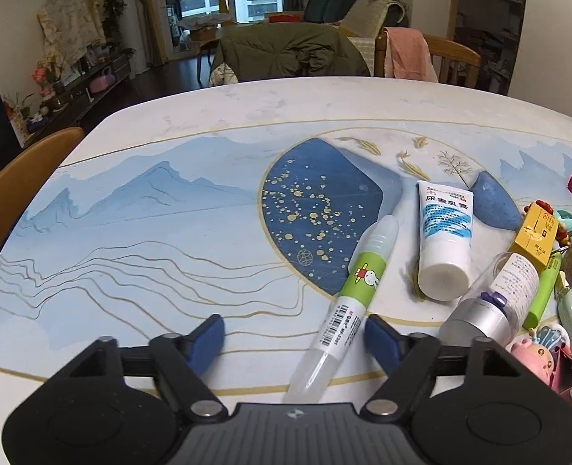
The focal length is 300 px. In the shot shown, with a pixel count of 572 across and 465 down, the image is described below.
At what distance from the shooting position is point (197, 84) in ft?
9.188

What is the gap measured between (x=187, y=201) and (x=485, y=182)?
29.5cm

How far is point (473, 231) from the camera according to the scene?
214mm

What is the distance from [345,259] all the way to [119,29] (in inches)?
186.17

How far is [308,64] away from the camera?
1038 mm

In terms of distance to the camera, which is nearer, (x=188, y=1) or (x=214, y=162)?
(x=214, y=162)

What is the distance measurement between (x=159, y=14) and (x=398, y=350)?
501.1 cm

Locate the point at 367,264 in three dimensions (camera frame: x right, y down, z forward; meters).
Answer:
(0.049, 0.019, 0.175)

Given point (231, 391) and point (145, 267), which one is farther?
point (145, 267)

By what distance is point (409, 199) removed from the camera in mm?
243

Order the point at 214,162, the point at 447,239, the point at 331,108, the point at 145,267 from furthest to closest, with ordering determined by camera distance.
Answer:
the point at 331,108 → the point at 214,162 → the point at 145,267 → the point at 447,239

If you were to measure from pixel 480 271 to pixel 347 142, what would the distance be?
0.633ft

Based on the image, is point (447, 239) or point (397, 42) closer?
point (447, 239)

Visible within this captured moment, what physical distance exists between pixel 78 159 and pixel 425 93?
0.560m

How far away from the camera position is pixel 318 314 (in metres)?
0.174

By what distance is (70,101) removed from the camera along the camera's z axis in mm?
2153

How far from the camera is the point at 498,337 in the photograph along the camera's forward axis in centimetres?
11.6

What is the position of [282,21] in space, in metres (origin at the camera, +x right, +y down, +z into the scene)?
(-0.059, -2.355, 2.740)

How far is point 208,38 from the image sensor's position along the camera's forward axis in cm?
264.8

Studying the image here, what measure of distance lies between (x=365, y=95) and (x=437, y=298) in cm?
35.7

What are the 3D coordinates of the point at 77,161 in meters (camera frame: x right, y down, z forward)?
(-0.296, -0.104, 0.342)

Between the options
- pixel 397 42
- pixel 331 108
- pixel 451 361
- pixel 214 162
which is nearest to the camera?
pixel 451 361

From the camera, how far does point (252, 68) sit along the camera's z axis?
101.4cm
